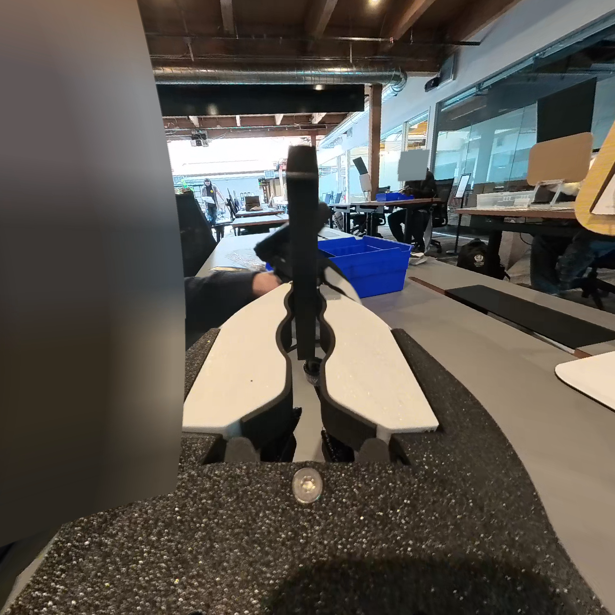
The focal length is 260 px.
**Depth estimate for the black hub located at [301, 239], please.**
0.10 m

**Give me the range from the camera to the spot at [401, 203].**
3.11 m

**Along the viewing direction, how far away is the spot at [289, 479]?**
0.05 m

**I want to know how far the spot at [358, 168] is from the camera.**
3.50 m

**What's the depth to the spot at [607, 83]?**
2.79 m

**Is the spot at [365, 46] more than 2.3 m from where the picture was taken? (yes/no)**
yes

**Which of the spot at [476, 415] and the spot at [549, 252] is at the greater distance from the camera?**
the spot at [549, 252]

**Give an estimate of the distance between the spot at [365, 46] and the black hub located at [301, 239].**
6.09 m

